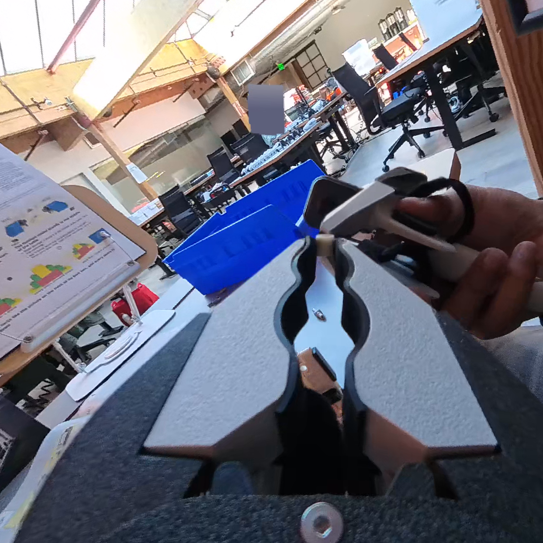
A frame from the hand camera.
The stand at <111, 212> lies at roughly 76.4 cm from the camera.
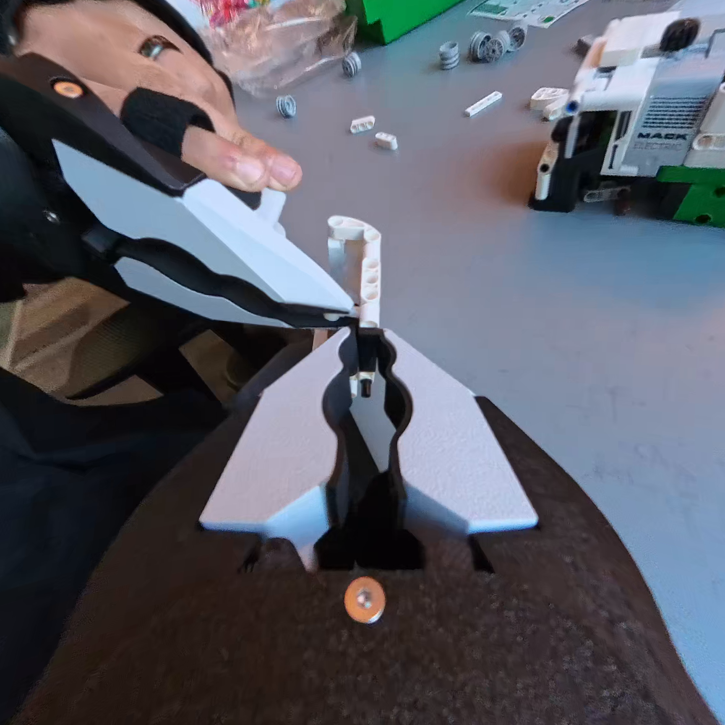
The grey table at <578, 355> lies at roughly 16.2 cm from the camera.
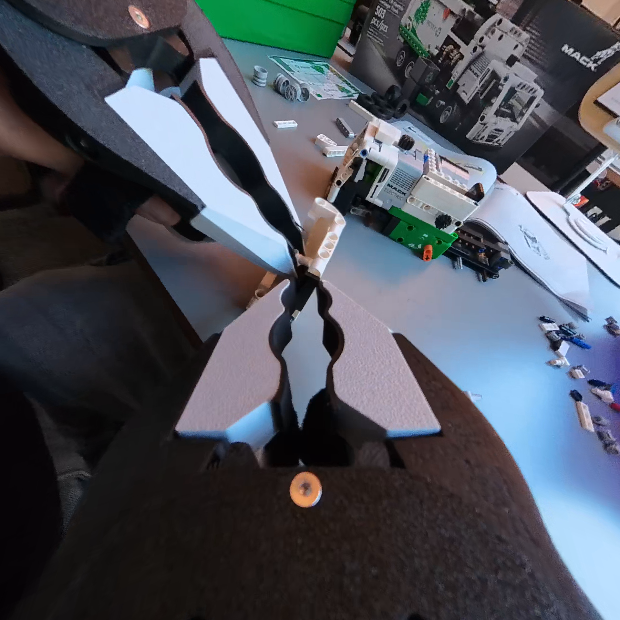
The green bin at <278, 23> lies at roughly 40.5 cm from the camera.
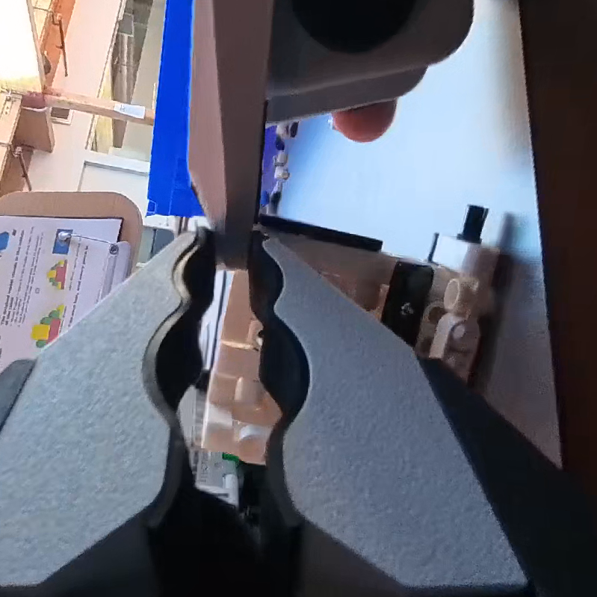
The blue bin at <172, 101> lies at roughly 50.5 cm from the camera.
